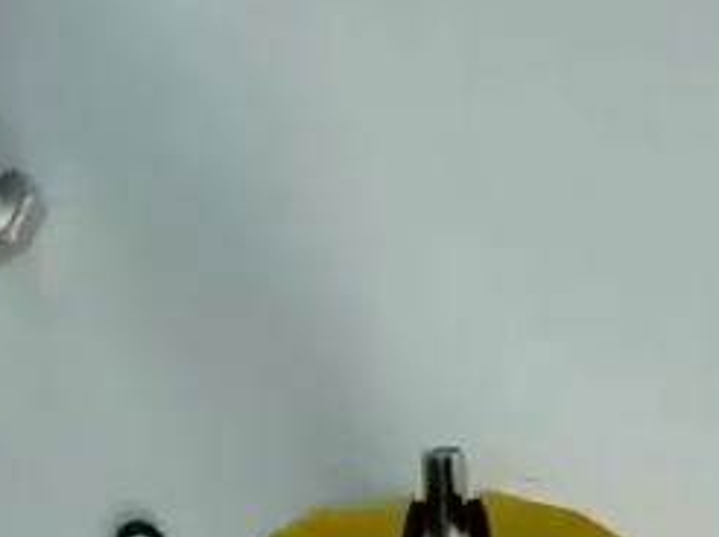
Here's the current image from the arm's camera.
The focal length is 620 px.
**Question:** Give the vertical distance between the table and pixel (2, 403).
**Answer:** It's 0.0 inches up.

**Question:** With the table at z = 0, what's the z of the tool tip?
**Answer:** I'd estimate 0.7 inches.

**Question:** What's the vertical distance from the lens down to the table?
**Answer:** The camera is at 6.2 inches.

